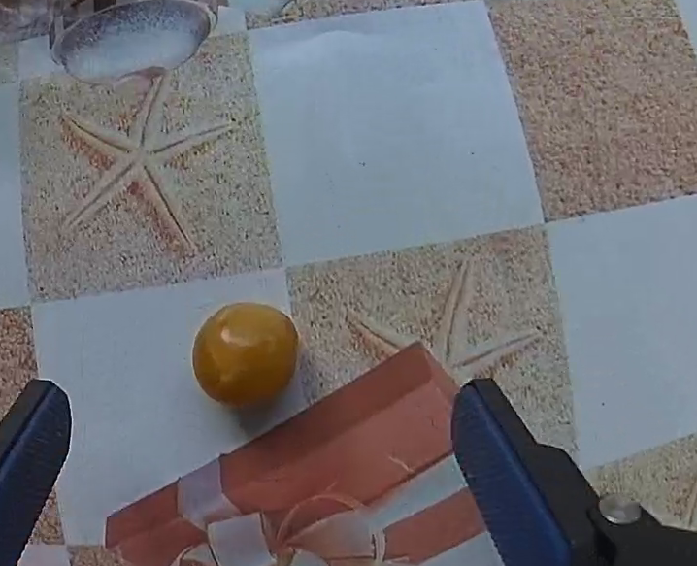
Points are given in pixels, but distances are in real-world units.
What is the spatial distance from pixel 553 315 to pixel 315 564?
8.5 centimetres

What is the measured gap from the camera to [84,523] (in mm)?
133

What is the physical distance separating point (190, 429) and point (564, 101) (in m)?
0.13

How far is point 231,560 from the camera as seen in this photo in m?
0.14

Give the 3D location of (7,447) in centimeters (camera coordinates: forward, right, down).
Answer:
(7.9, -5.2, 2.7)

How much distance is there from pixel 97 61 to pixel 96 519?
0.12 meters

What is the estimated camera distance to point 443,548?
13.8cm

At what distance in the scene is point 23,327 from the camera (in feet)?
0.45

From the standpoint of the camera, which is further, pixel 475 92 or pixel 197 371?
pixel 475 92

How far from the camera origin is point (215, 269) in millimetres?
141

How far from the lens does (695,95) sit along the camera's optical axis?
15.1cm

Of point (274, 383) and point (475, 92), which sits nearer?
point (274, 383)

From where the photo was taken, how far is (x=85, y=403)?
0.447 ft

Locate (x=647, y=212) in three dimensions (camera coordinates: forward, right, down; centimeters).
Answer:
(14.7, 8.2, -1.7)

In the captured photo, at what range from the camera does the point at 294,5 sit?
148 millimetres

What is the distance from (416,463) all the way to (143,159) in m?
0.10

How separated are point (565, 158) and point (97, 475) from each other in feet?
0.47

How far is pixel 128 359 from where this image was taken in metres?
0.14

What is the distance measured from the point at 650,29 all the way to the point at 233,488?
0.17 m

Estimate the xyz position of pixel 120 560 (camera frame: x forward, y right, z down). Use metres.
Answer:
(0.133, -0.055, 0.073)
